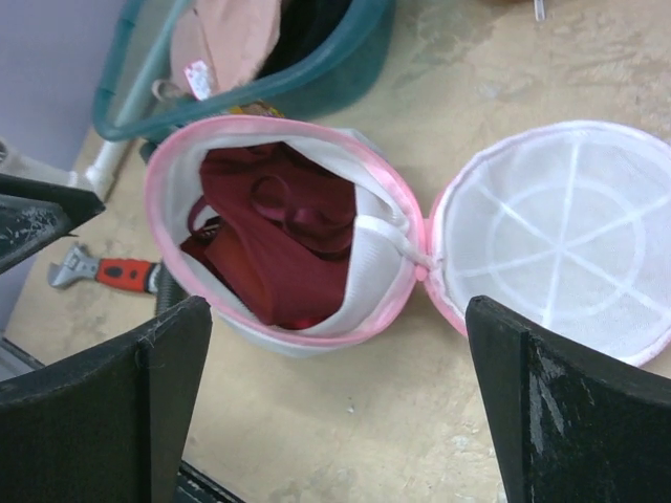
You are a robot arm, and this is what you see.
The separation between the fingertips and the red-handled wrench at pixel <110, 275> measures 45.0 centimeters.
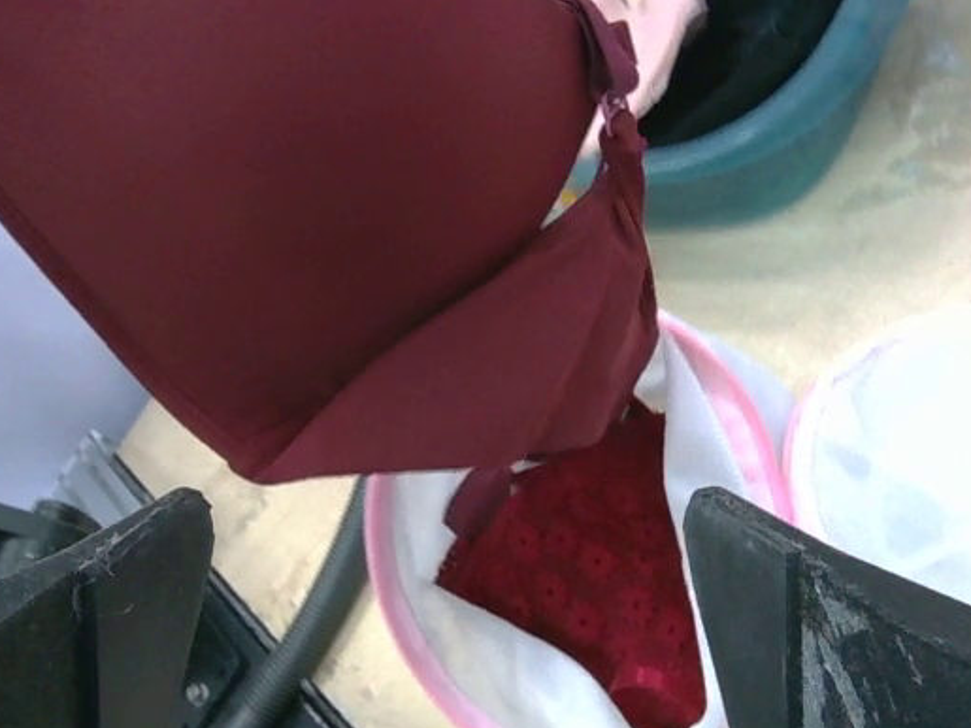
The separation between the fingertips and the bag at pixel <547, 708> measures 17.5 centimeters.
